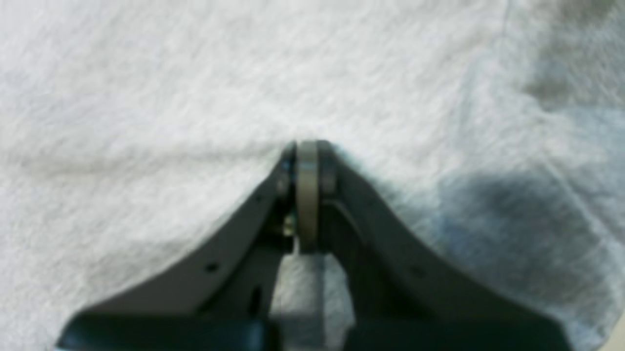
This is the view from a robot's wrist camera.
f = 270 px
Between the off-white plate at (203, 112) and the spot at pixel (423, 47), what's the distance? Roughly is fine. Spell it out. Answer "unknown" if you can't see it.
unknown
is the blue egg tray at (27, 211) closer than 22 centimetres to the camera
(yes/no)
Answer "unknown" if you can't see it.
unknown
Point to the cloth. Answer "unknown" if you can't see it.
(147, 121)
